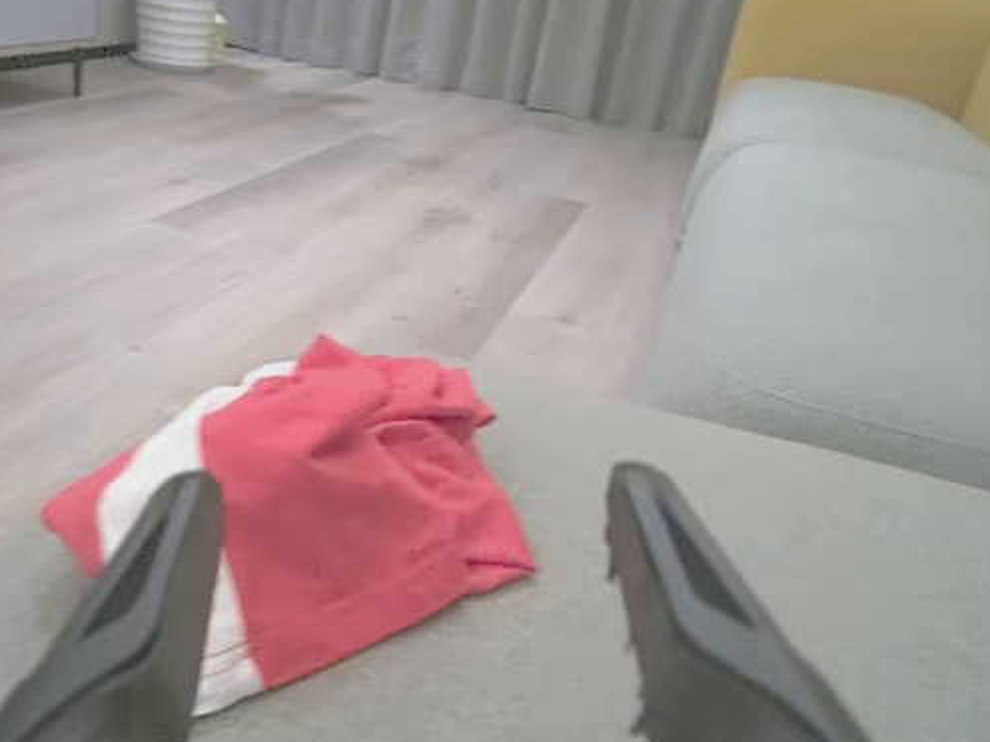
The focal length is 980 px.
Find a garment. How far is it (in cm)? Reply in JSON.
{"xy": [368, 513], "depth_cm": 32.4}
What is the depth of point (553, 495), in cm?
43.0
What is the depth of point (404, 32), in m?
3.91
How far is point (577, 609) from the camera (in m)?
0.35
